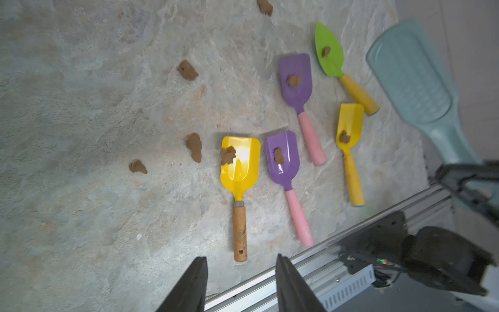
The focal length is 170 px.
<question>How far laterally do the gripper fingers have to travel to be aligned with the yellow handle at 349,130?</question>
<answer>Right by 232 millimetres.</answer>
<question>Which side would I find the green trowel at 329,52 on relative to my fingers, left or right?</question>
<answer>Right.</answer>
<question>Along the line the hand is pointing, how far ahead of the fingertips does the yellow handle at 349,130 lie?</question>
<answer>304 millimetres.</answer>
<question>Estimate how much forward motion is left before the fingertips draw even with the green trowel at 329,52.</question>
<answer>369 millimetres.</answer>
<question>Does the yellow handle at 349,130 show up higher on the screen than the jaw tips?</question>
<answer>Yes.</answer>
